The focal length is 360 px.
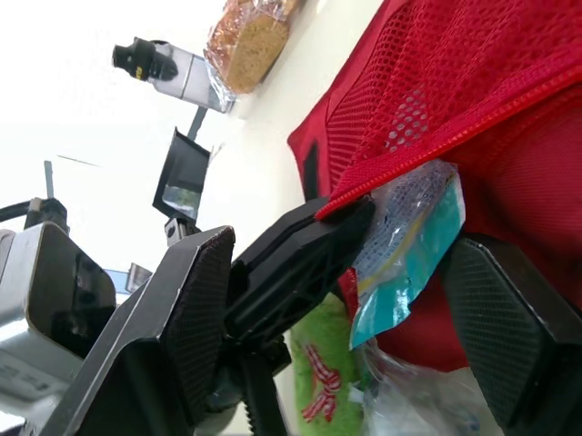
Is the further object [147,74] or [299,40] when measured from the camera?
[147,74]

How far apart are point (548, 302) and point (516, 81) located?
0.046 meters

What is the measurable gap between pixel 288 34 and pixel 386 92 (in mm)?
337

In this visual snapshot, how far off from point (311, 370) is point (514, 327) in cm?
11.0

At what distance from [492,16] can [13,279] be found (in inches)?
5.99

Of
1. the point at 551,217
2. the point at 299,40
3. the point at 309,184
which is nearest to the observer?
the point at 551,217

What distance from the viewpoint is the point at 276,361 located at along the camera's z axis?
0.151 m

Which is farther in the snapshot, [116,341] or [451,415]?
[451,415]

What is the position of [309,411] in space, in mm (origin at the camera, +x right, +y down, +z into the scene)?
(7, 85, 157)

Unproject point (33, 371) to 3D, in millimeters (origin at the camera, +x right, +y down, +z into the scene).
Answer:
(-79, 46, 105)

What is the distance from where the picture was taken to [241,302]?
130 millimetres

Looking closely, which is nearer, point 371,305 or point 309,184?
point 371,305

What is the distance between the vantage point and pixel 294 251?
118 millimetres

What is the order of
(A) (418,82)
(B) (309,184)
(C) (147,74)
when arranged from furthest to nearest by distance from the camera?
(C) (147,74), (B) (309,184), (A) (418,82)

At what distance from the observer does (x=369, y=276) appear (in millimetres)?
129

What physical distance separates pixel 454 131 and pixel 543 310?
43 millimetres

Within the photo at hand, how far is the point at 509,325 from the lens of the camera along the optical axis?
67mm

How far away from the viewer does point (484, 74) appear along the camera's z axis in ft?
0.299

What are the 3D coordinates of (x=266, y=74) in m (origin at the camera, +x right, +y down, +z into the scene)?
(-0.036, -0.190, 0.464)

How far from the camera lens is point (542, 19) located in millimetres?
78

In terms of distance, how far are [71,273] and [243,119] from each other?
17.47 inches

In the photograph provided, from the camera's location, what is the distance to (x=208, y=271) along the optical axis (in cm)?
7.7

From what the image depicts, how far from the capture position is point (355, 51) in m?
0.199
